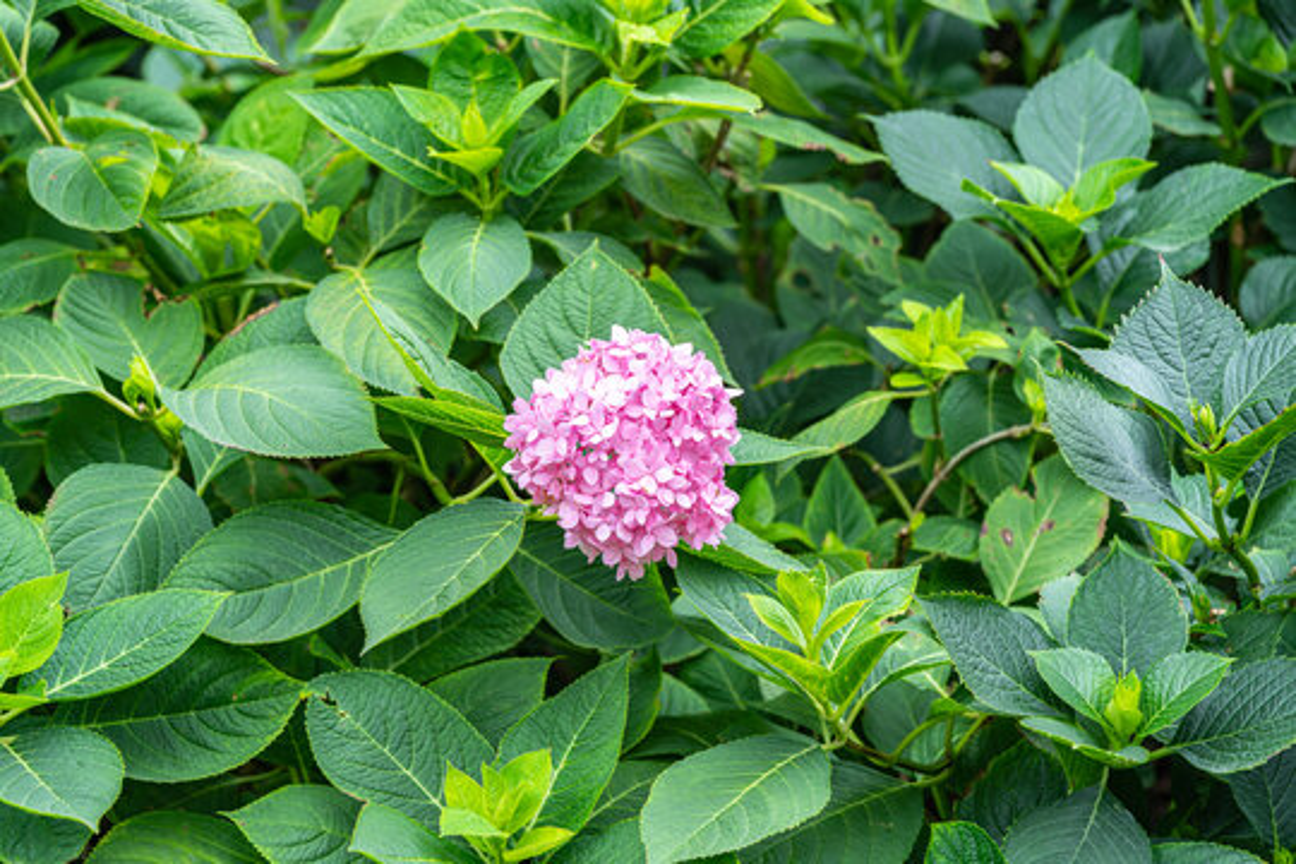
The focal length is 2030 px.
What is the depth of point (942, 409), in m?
1.428
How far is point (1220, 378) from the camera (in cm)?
119.0
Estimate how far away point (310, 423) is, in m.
1.197
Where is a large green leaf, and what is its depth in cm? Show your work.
Pixel: (193, 714)
Opposite edges: (56, 721), (298, 692)
Size in the image = sqrt((298 - 56)^2 + (721 - 692)^2) = 244 px
Actual size ≈ 14.0 cm
Distance from the camera = focal length * actual size / size in the image = 2030 * 14.0 / 244 = 116.5 cm
